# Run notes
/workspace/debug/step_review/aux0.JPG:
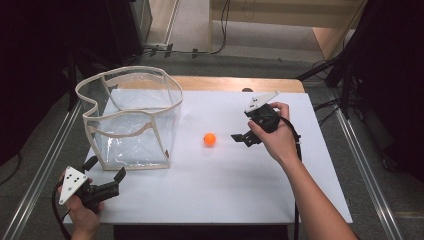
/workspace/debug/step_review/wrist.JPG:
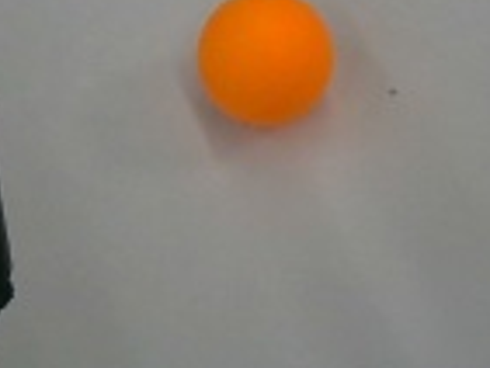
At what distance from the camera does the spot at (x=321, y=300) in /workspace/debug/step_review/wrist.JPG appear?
Approximately 0.22 meters

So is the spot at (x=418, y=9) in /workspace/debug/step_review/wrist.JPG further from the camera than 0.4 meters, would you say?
No

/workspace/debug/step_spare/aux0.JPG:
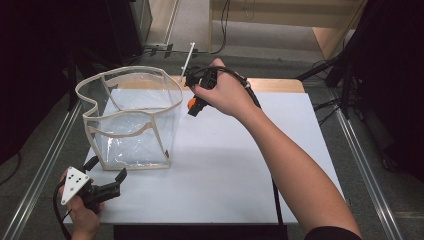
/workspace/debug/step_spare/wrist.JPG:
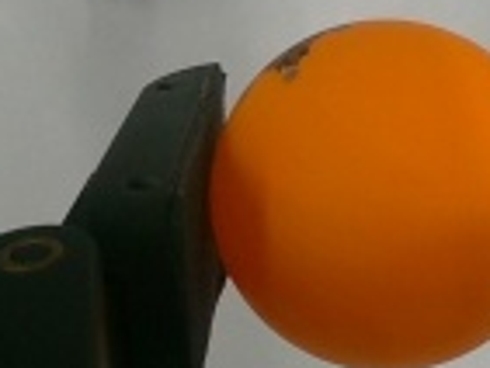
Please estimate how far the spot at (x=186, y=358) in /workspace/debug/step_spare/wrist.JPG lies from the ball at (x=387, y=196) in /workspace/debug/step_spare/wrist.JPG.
Approximately 0.03 meters

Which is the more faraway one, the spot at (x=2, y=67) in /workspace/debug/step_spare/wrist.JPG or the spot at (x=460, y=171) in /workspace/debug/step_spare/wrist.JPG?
The spot at (x=2, y=67) in /workspace/debug/step_spare/wrist.JPG

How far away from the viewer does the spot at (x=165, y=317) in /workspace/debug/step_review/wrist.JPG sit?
Approximately 0.22 meters

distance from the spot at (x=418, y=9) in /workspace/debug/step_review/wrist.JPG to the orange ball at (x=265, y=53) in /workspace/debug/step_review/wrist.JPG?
Approximately 0.07 meters

